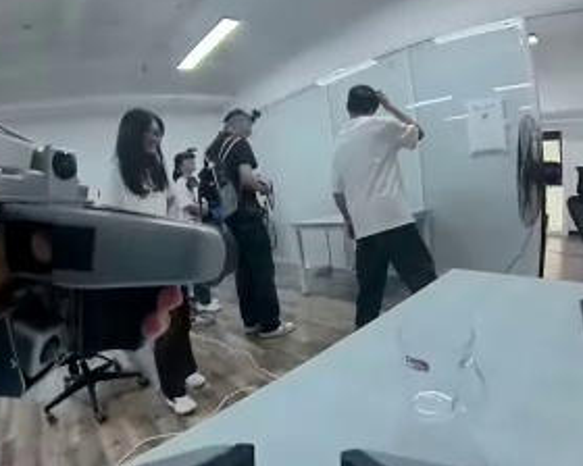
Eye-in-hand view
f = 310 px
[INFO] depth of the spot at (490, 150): 8.5 ft.
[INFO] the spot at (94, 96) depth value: 13.3 ft.
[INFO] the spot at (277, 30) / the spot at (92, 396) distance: 15.1 ft.
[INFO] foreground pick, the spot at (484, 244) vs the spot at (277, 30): The spot at (484, 244).
